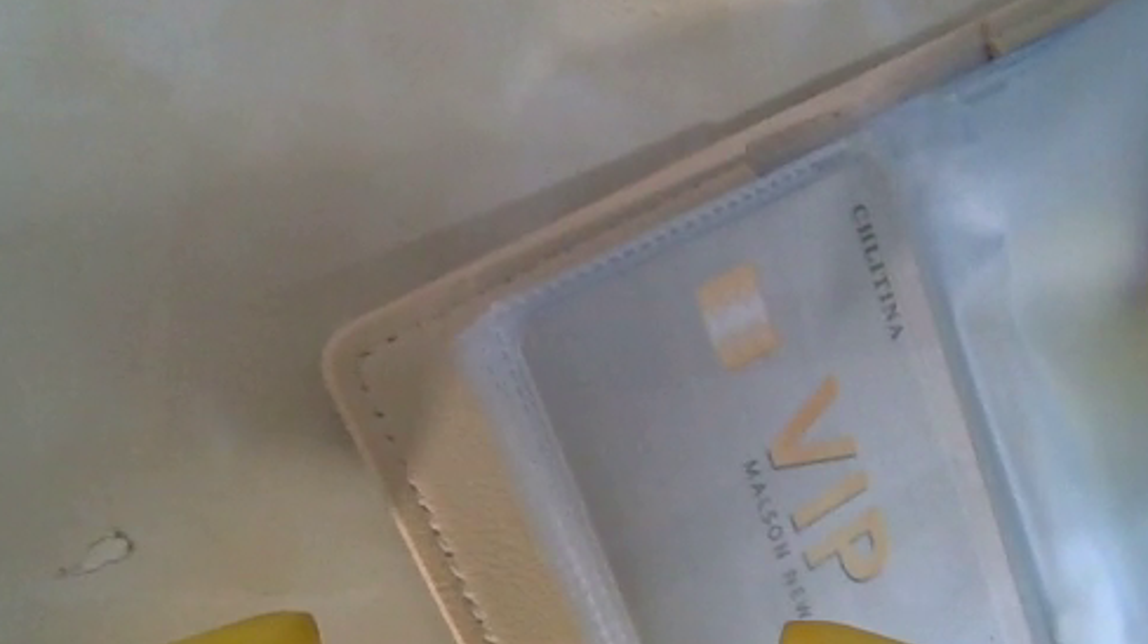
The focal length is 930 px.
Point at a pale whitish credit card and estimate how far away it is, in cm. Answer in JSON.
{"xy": [723, 400], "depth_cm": 11.1}
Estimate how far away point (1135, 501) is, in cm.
13.4
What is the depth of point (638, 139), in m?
0.12
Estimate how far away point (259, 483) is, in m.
0.10
